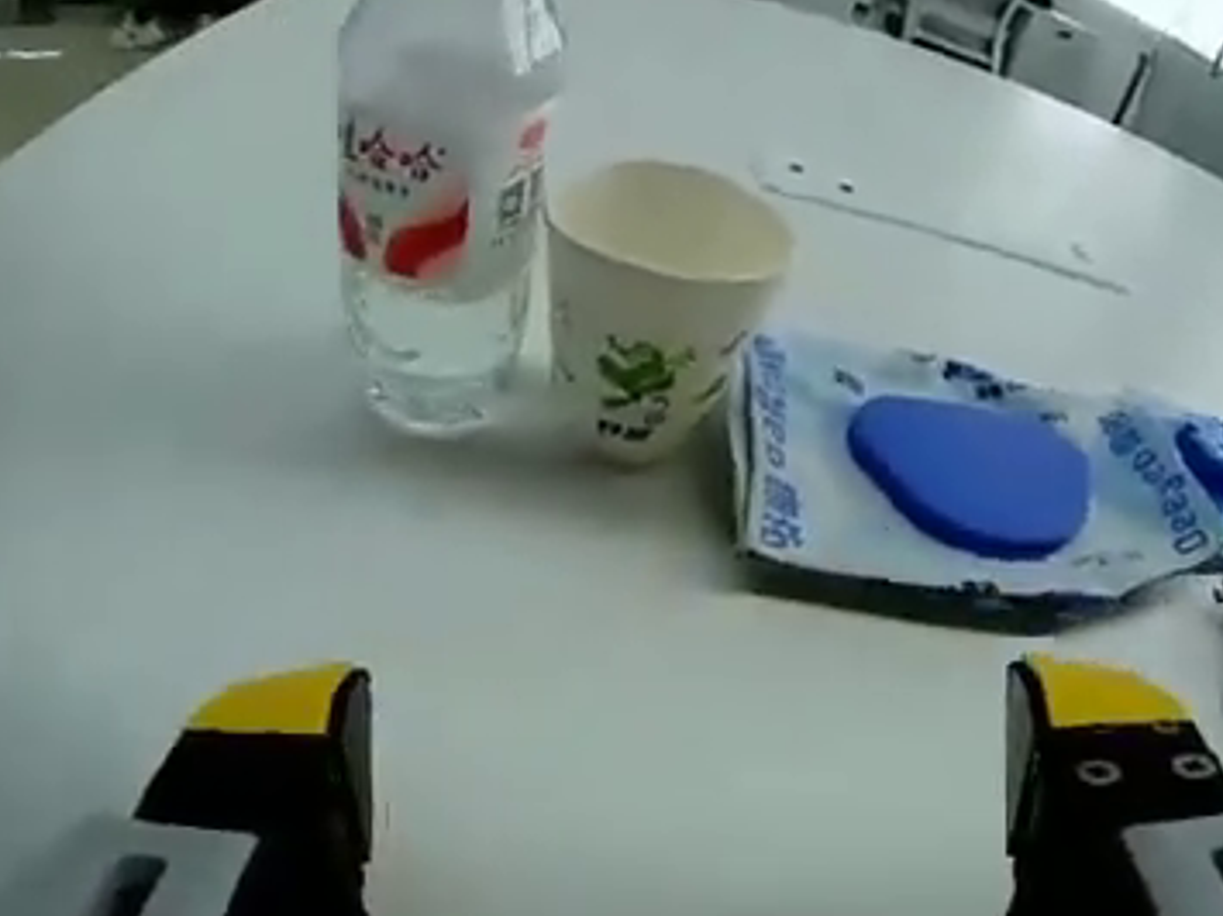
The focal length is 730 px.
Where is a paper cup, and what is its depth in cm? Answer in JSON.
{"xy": [666, 311], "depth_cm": 19.0}
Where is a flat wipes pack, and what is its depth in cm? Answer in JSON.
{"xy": [962, 487], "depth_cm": 24.4}
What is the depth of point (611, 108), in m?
0.461
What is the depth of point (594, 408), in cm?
21.7
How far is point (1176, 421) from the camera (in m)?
0.281
